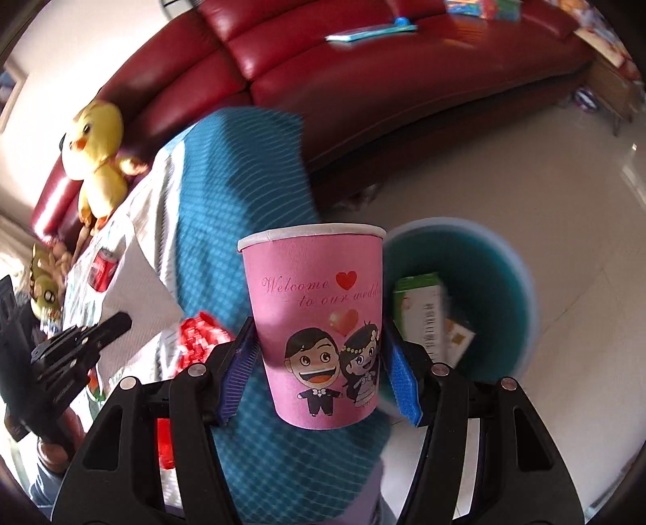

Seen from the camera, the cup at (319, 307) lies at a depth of 0.09 meters.
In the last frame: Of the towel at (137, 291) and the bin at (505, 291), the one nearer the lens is the towel.
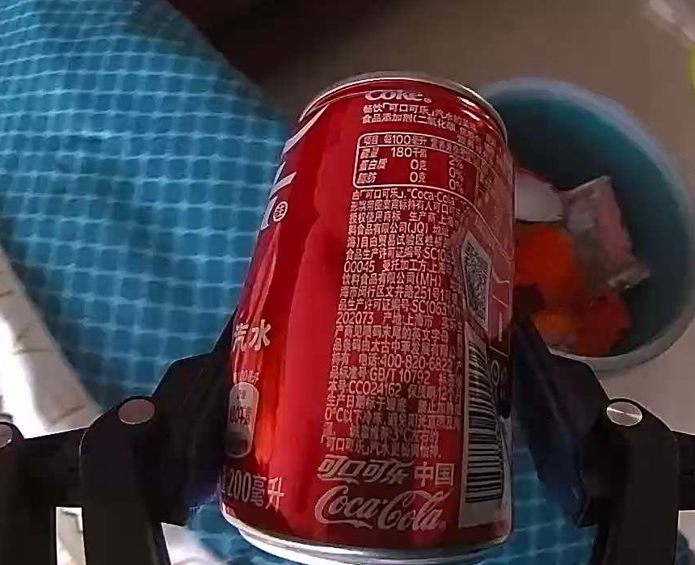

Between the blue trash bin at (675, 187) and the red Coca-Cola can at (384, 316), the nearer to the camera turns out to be the red Coca-Cola can.
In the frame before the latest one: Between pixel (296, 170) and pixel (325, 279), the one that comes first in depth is pixel (325, 279).
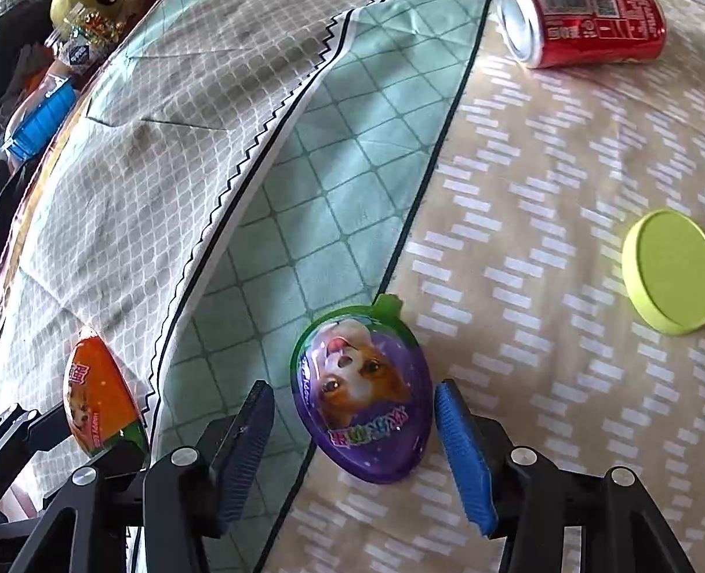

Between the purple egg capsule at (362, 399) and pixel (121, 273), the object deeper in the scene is pixel (121, 273).
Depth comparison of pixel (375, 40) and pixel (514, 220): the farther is pixel (375, 40).
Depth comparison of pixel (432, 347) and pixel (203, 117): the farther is pixel (203, 117).
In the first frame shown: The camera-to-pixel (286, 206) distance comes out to 0.34 meters.
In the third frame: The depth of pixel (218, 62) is 0.23 meters.
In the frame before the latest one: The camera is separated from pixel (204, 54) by 0.23 meters.
